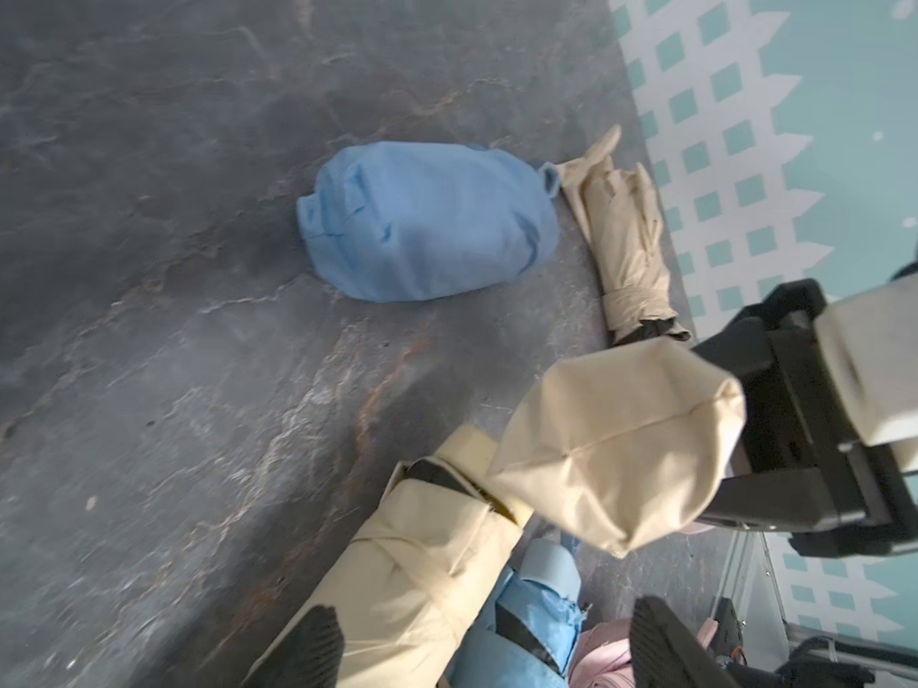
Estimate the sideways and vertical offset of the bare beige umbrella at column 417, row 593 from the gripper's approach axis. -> 23 mm left and 49 mm down.
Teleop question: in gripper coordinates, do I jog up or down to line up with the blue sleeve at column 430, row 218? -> Up.
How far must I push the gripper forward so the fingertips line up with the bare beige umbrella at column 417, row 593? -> 49 mm.
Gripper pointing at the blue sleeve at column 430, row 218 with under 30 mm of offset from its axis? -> No.
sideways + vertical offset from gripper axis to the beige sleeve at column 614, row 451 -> 37 mm right and 17 mm up.
